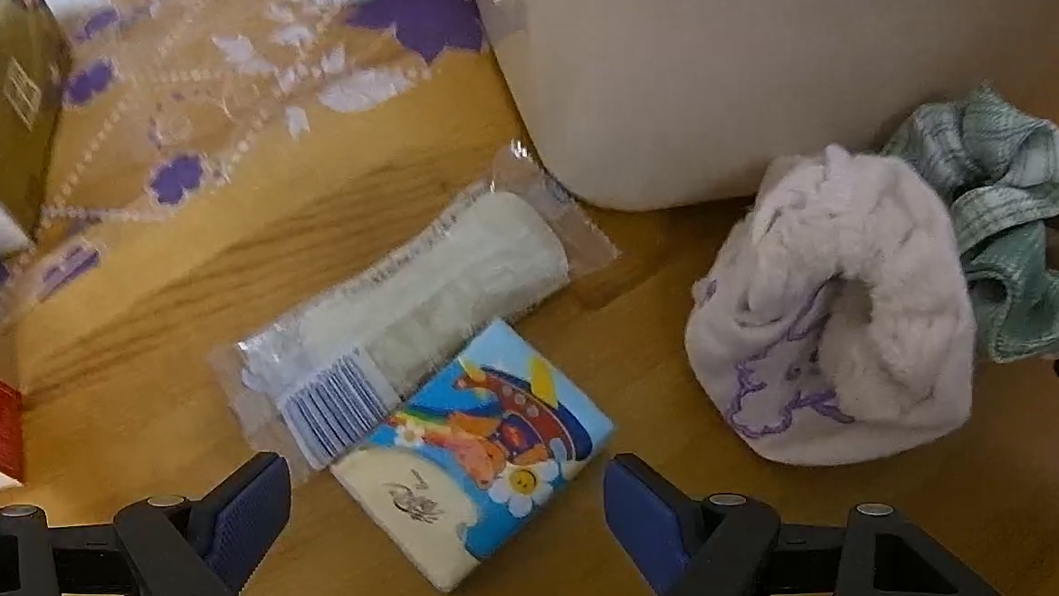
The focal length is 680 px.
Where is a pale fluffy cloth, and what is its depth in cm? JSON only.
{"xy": [830, 330], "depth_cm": 14.8}
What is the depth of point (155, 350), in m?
0.230
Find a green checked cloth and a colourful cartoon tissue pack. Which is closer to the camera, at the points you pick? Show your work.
Green checked cloth: pixel (1006, 170), depth ~ 12.9 cm
Colourful cartoon tissue pack: pixel (498, 432), depth ~ 18.1 cm
Compare the depths: 12.9 < 18.1
Closer to the camera: green checked cloth
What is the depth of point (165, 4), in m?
0.328
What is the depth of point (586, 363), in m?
0.211
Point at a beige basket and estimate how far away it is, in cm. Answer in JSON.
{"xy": [659, 76], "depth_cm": 15.9}
